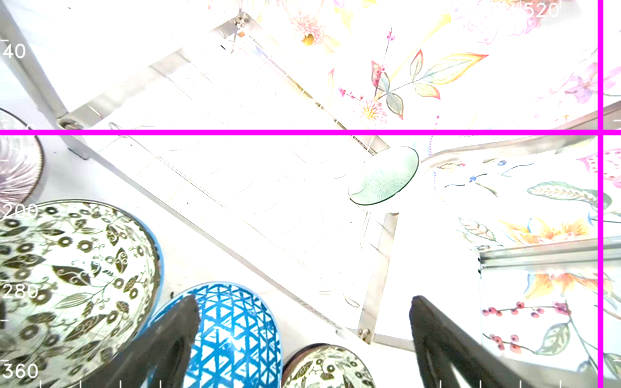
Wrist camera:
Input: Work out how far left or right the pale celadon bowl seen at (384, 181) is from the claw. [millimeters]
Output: Right by 136 millimetres
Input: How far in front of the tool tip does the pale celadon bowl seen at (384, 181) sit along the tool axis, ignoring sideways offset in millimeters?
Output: 248 millimetres
